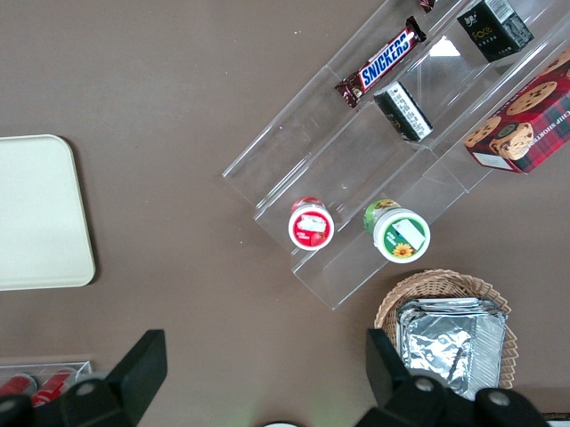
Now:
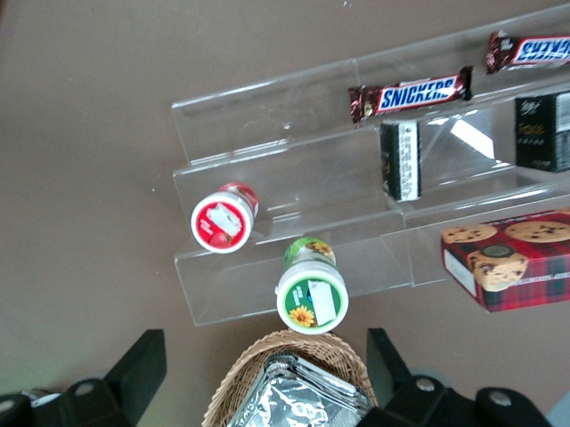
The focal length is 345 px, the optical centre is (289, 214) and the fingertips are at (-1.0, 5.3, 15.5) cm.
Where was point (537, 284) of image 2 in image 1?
[548, 134]
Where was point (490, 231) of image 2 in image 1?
[496, 120]
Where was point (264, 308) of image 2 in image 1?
[373, 269]
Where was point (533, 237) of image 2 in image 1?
[527, 106]
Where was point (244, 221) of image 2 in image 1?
[324, 216]
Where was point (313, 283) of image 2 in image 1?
[396, 224]
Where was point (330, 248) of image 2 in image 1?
[392, 200]
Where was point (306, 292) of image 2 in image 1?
[395, 233]
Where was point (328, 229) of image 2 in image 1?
[381, 191]
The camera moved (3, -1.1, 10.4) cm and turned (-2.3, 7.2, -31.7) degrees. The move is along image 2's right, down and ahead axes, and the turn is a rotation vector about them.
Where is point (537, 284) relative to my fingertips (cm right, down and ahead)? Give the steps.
Same point in image 1: (548, 134)
Lens distortion: small
With the camera's turn undone = (548, 134) rotated by (2.3, -7.2, 31.7) degrees = (494, 253)
Disparity in x = 494 - 537 = -43 px
Pixels from centre = 494 - 289 = 205 px
Depth = (focal length * move right - pixels from centre * move ahead) / disparity = (345 * 3 - 205 * 10.4) / (-43) = (1035 - 2132) / (-43) = -1097 / (-43) = 25.5 cm
Right of the camera: about 18.6 cm
Down from the camera: about 5.2 cm
Offset = (right, down, depth) - fingertips = (18.6, 5.2, 25.5) - (-1.0, 5.3, 15.5) = (19.6, -0.1, 10.0) cm
Between the fingers? no
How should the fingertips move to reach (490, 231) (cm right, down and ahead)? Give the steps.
Same point in image 1: (496, 120)
Lens distortion: small
With the camera's turn undone = (496, 120) rotated by (2.3, -7.2, 31.7) degrees = (464, 217)
Disparity in x = 464 - 490 = -26 px
Pixels from centre = 464 - 289 = 175 px
Depth = (focal length * move right - pixels from centre * move ahead) / disparity = (345 * 3 - 175 * 10.4) / (-26) = (1035 - 1820) / (-26) = -785 / (-26) = 30.2 cm
Right of the camera: about 17.8 cm
Down from the camera: about 1.5 cm
Offset = (right, down, depth) - fingertips = (17.8, 1.5, 30.2) - (-1.0, 5.3, 15.5) = (18.8, -3.8, 14.7) cm
Between the fingers? no
